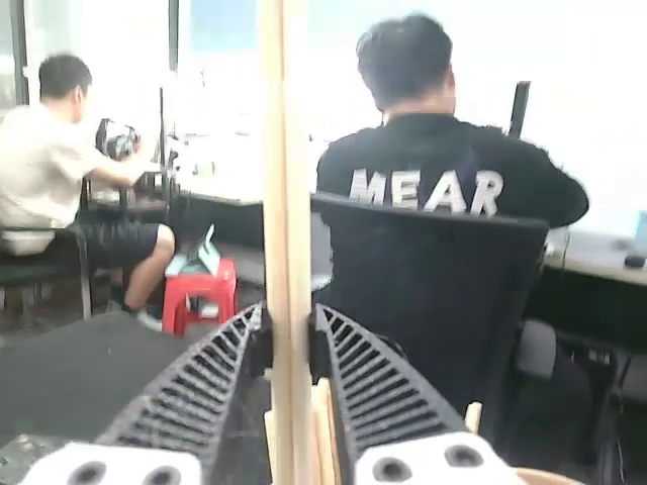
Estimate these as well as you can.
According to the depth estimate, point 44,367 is 1.8 feet from the camera.
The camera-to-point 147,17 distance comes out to 9.3 feet.
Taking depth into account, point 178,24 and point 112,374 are 9.0 feet apart.
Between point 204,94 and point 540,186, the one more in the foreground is point 540,186.
